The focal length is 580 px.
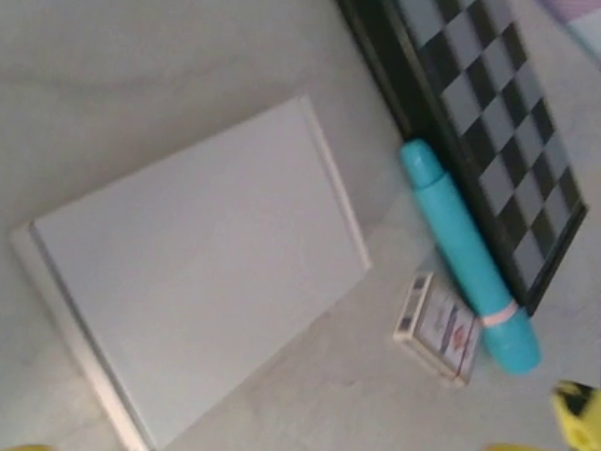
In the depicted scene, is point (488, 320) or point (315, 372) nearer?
point (315, 372)

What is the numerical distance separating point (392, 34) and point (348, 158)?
10.0cm

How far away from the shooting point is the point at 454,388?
0.51m

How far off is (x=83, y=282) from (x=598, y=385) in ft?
2.19

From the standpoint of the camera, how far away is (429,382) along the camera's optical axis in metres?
0.49

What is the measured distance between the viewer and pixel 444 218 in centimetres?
48.6

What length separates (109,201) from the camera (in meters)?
0.28

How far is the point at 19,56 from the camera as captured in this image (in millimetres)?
289

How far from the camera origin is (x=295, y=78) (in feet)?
1.38

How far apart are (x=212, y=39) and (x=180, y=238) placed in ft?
0.47

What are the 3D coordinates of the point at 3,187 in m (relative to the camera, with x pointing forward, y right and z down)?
(0.275, -0.146, -0.019)

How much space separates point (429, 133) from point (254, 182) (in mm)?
196

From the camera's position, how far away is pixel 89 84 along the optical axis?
0.31m

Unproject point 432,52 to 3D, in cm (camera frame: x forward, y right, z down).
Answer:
(46.8, 10.3, -13.5)

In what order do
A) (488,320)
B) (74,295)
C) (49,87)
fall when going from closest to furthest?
(74,295) < (49,87) < (488,320)

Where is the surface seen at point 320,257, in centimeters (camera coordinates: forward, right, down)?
(37.6, 1.2, 2.1)

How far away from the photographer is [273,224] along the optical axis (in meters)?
0.35

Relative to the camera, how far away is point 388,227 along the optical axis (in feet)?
1.55

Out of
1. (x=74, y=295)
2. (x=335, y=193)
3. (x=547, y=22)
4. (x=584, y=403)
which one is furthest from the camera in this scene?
(x=547, y=22)

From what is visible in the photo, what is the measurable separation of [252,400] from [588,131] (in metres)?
0.61

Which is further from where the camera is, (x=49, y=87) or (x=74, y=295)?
(x=49, y=87)

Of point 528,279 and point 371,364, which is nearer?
point 371,364

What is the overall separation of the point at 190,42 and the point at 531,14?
0.48 metres
